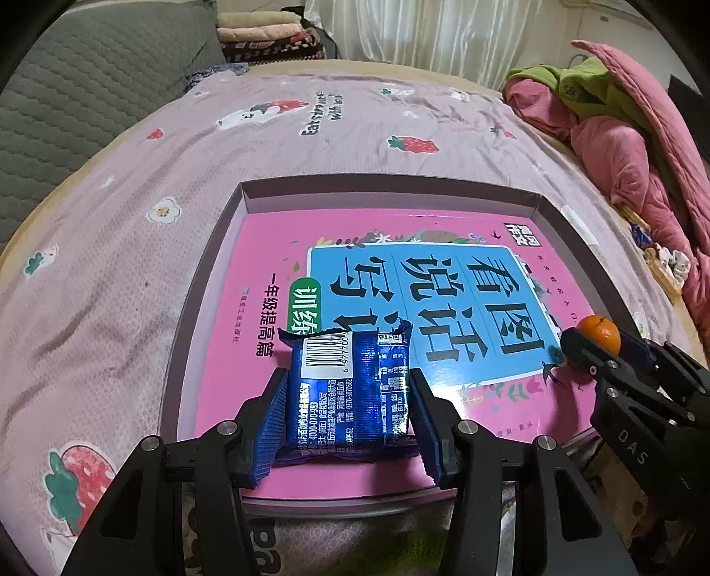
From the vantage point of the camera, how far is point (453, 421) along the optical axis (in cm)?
7.7

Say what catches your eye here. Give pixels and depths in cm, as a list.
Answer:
- blue snack packet [348, 392]: 10.3 cm
- tray [209, 284]: 15.2 cm

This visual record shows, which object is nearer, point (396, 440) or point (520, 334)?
point (396, 440)

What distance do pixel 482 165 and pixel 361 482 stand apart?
0.388 meters

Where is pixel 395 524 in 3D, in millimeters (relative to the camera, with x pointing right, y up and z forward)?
(20, -100, 94)

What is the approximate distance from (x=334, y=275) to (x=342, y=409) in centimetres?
10.0

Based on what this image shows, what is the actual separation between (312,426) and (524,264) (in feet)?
0.670

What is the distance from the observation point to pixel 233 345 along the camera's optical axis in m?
0.144

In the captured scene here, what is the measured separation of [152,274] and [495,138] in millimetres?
547

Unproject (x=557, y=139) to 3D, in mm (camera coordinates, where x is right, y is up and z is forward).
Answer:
(621, 494, 532)

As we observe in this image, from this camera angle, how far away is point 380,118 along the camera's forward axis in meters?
0.372

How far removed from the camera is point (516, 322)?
0.159 m

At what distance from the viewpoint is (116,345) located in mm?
139

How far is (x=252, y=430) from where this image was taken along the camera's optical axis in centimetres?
7.3

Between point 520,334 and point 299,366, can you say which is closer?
point 299,366

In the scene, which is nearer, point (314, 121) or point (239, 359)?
point (239, 359)

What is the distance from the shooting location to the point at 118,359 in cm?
13.4

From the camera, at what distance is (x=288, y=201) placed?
0.218m
